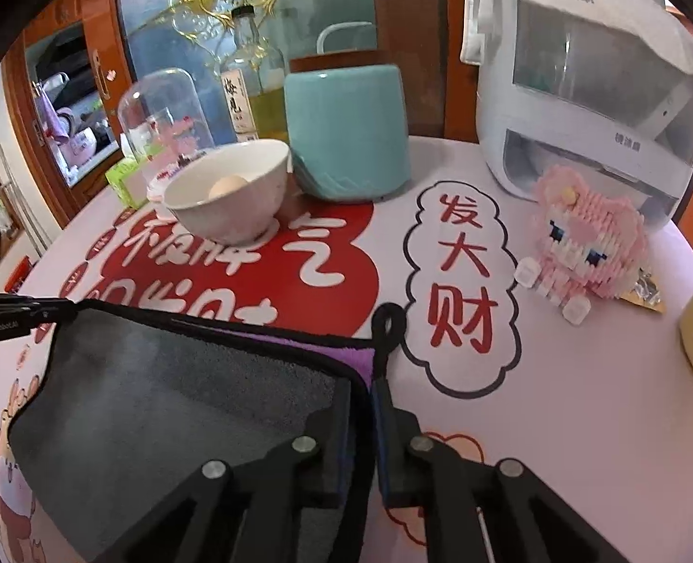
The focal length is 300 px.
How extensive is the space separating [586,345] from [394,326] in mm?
133

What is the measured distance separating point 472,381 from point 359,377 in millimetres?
63

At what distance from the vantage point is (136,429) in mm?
123

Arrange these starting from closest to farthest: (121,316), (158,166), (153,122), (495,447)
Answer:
1. (495,447)
2. (121,316)
3. (153,122)
4. (158,166)

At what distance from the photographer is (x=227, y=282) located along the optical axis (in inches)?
8.32

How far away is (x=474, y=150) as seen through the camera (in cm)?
34.2

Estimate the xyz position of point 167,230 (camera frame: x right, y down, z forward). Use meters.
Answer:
(-0.203, -0.062, 0.284)

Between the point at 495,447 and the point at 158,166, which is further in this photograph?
the point at 158,166

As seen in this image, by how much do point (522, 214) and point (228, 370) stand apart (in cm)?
27.4

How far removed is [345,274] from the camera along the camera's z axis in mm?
203

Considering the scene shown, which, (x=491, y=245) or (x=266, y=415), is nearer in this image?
(x=266, y=415)

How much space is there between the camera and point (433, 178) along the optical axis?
0.288m

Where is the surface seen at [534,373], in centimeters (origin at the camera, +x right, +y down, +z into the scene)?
(10.8, 5.1, 13.6)

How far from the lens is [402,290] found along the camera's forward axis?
18.8cm

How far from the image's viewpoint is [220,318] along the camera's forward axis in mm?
188

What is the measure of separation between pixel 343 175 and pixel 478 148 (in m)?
0.235

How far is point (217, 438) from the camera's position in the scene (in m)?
0.121

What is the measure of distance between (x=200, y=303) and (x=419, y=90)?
399 millimetres

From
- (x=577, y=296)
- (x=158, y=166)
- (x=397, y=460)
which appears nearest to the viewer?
(x=397, y=460)

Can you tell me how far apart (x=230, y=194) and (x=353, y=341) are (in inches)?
5.02

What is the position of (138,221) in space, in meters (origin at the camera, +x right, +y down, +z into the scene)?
(-0.282, -0.089, 0.320)

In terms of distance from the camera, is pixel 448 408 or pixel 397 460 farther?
pixel 448 408

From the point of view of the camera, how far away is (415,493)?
0.056 m
